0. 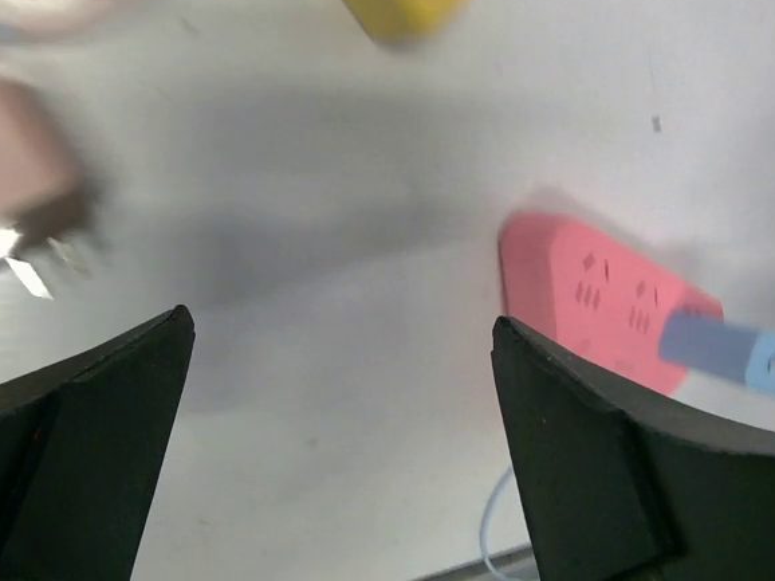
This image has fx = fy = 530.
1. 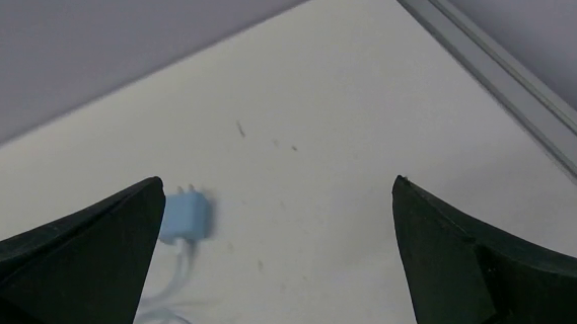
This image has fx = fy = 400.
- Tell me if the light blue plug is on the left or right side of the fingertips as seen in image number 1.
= left
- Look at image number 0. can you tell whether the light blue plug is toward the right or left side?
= right
